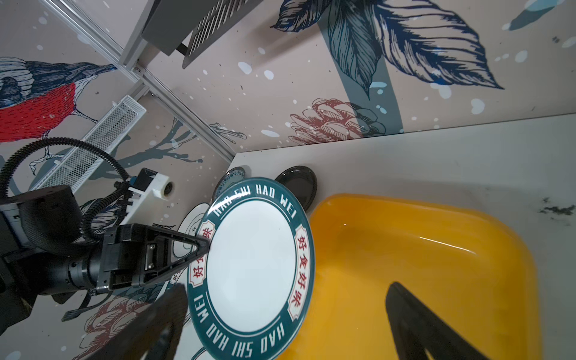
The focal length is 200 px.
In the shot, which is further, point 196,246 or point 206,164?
point 206,164

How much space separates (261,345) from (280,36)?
1.441 feet

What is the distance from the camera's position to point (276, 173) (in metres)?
0.587

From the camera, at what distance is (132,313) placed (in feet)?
2.056

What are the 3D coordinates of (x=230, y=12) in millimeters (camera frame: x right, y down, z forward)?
(-58, -160, 209)

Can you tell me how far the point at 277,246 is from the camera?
220 millimetres

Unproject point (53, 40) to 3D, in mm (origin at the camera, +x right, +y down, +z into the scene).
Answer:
(-575, -315, 495)

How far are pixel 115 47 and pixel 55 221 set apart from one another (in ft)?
1.801

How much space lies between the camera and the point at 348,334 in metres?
0.274

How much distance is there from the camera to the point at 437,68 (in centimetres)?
31.9

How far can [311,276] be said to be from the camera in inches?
7.01

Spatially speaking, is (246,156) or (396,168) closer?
(396,168)

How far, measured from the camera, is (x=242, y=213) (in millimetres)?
262

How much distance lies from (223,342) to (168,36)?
338 mm

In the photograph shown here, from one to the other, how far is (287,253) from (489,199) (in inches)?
11.47

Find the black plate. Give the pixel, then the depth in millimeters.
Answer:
(298,183), 506 millimeters

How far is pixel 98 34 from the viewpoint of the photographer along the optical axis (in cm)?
53.9

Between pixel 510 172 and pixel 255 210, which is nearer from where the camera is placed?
pixel 255 210
